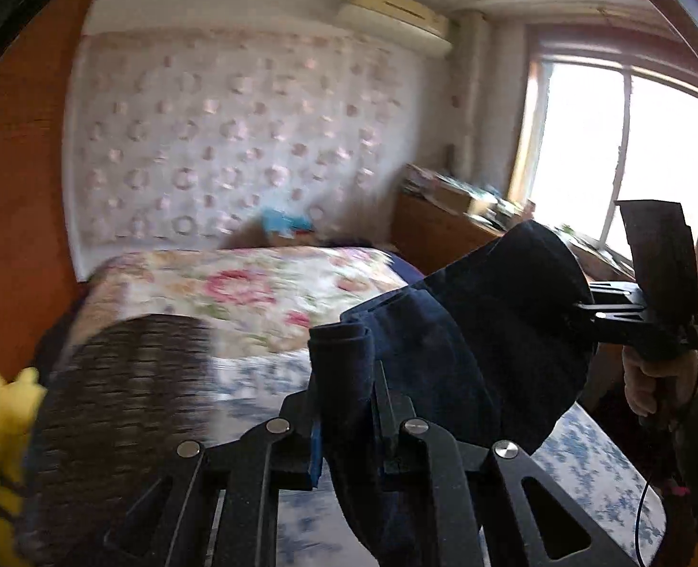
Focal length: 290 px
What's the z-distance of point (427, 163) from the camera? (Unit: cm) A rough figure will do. Looks like 220 centimetres.
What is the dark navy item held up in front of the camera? It is a piece of dark navy fabric that looks like a garment.
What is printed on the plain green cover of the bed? It isn't plain green; it's floral.
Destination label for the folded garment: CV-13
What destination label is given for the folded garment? The destination label for the folded garment is CV-13.
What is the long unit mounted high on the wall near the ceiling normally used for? It is an air conditioner, normally used to cool or heat the room.
